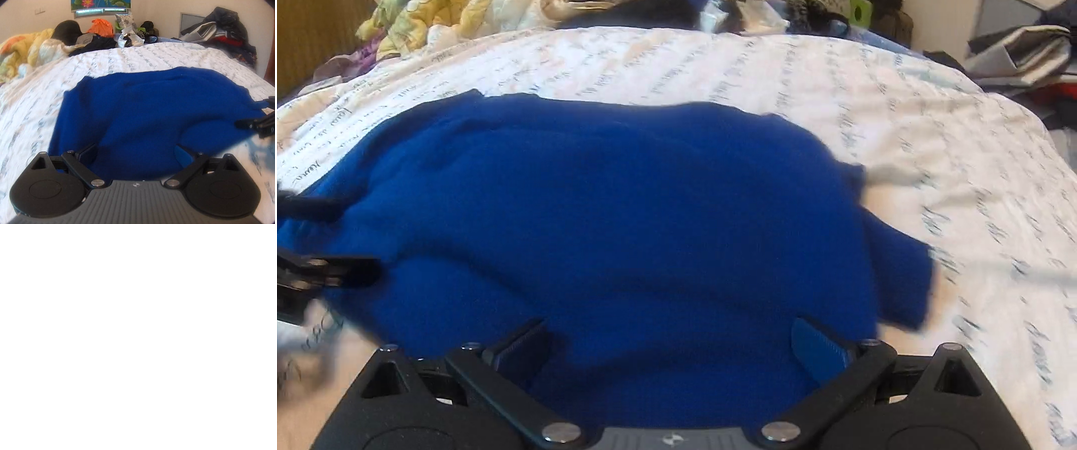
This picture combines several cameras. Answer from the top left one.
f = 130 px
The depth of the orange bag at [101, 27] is 116.5 cm.
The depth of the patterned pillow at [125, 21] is 185.6 cm.
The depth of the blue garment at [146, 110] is 18.6 cm.
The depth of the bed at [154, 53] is 50.9 cm.
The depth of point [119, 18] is 181.3 cm.
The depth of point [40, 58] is 51.7 cm.
